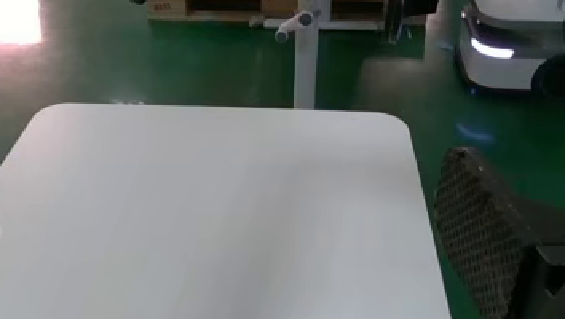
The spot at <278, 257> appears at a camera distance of 704 mm.
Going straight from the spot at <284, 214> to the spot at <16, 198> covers 289 mm.
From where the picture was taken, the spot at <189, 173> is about 793 mm away.
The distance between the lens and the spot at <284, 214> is 757 mm.
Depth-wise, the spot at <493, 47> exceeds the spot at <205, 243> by 1060 mm.
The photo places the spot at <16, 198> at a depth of 716 mm.
